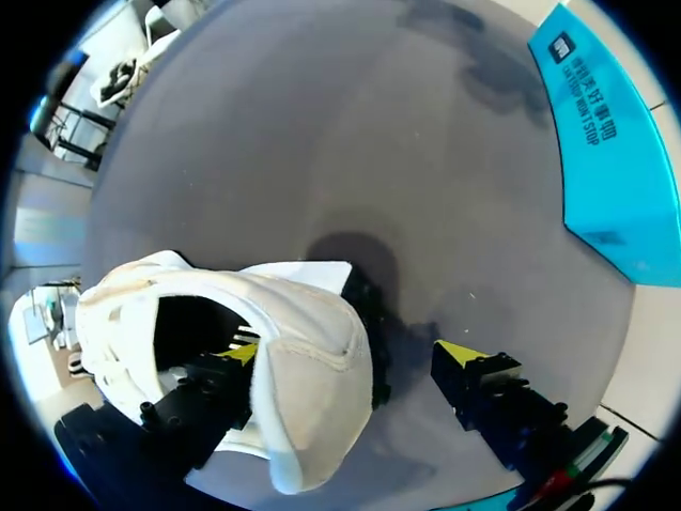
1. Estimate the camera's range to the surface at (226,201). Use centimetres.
15.9
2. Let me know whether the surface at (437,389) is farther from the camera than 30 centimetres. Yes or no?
no
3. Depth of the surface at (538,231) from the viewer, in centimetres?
14.1
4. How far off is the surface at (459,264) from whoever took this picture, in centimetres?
14.6
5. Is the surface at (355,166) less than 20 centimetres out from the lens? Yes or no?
yes
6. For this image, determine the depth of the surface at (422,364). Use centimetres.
14.7
